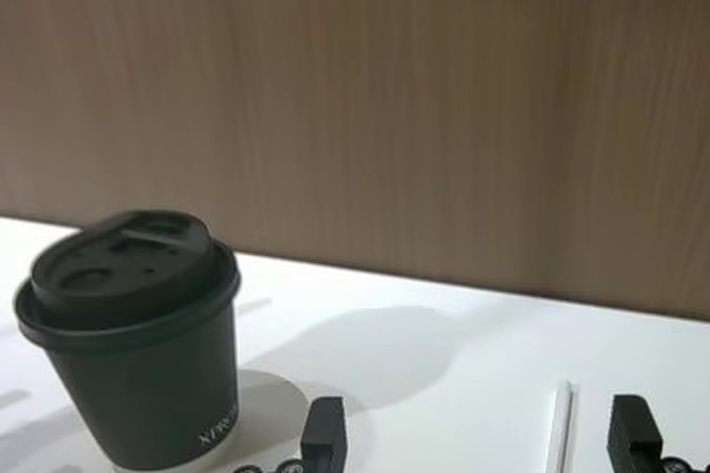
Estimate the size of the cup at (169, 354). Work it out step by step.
True size ≈ 11.8 cm
Opposite edges: (85, 231), (230, 444)
Apparent size = √((230 - 85)² + (444 - 231)²) = 258 px
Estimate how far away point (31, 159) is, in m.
0.518
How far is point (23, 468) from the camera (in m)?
0.305
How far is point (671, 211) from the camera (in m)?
0.389
